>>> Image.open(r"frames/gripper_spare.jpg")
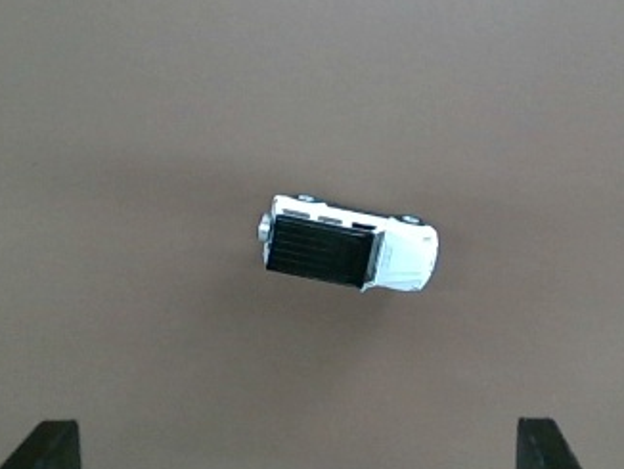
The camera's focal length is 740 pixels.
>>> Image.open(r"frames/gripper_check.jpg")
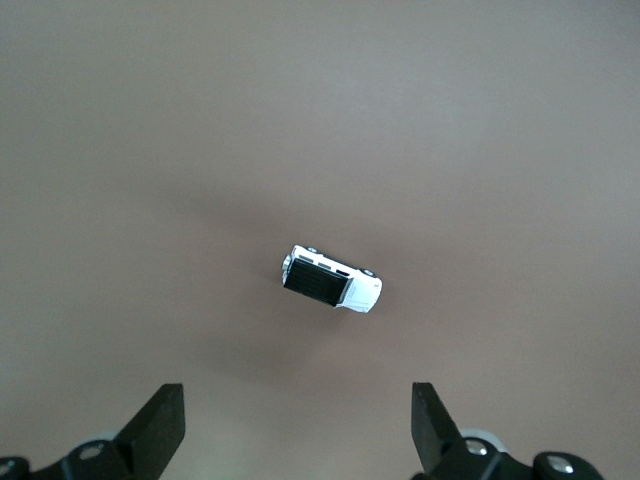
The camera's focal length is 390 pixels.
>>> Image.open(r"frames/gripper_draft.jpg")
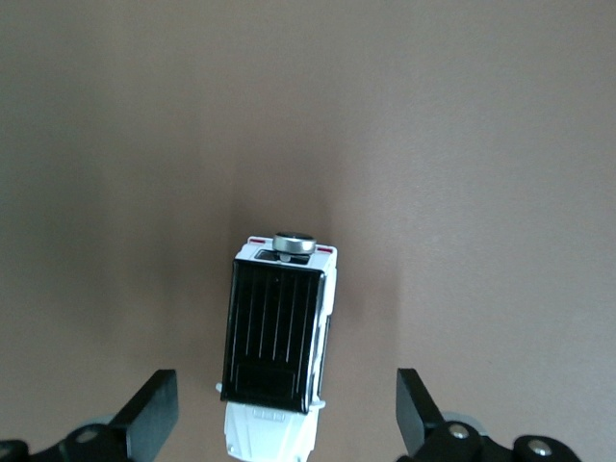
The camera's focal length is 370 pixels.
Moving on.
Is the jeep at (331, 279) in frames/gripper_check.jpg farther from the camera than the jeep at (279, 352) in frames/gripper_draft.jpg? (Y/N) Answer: Y.
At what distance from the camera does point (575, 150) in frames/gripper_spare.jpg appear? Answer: 545 mm.
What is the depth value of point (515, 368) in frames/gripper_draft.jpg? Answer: 214 mm.
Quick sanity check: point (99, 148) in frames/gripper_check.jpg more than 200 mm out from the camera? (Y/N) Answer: Y.
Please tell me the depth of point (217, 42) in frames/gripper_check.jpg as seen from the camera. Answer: 462 mm.
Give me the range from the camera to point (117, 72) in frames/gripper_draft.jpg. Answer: 217 mm.
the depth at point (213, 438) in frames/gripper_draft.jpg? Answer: 236 mm.
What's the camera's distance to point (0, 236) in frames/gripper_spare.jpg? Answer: 590 mm.
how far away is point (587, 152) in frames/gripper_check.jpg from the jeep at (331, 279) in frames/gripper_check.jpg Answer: 353 mm.
